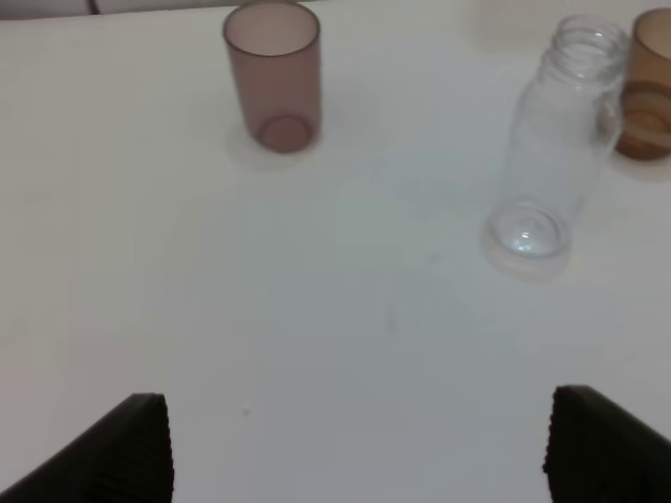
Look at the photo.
Is the surface at <194, 419> nearer than 70 centimeters to the camera or not?
yes
How far is the mauve cup @ <274, 74> from where the picture was taken? Tell me briefly.
Its depth is about 45.6 centimeters.
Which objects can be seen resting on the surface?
Two tinted cups and a clear bottle
depth check: the bottle @ <553, 135> vs the amber cup @ <648, 90>, which is farther
Tell me briefly.
The amber cup is further.
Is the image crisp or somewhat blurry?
Somewhat blurry
Please compute the straight-line distance between the amber cup @ <648, 90> and the bottle @ <553, 135>. Tell me briefly.
Close to 14.1 centimeters.
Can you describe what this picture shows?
A pale tabletop holds a mauve cup, a clear open bottle and a brown cup partly cut off by the frame, with dark gripper fingers at the bottom corners.
